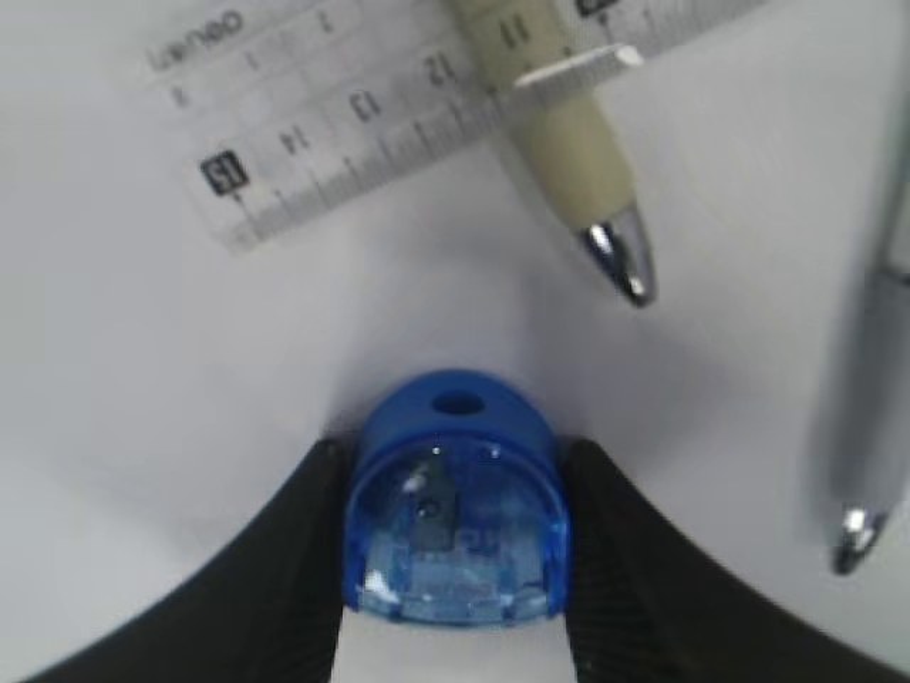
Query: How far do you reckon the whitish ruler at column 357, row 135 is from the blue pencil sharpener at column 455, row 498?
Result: 5.3 cm
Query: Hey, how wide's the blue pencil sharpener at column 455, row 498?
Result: 3.1 cm
